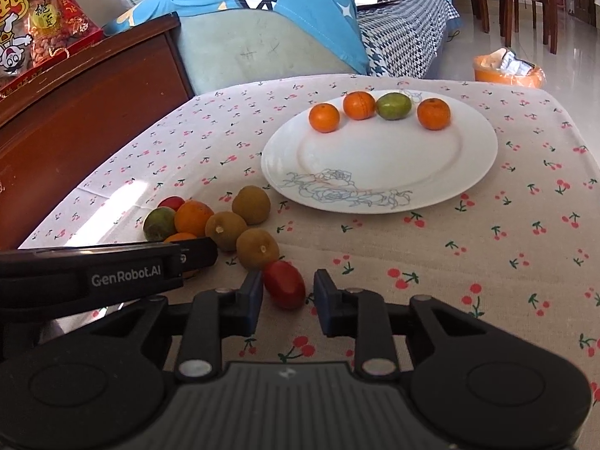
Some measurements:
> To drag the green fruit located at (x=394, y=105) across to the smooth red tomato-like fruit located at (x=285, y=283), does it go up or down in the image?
Down
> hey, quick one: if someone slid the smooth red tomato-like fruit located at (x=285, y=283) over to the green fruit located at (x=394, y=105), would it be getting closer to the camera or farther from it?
Farther
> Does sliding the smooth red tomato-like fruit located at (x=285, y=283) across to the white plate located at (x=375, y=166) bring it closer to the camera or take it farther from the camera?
Farther
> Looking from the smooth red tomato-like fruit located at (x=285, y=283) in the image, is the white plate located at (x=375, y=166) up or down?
Up
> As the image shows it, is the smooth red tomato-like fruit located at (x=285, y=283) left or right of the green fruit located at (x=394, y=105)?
Left
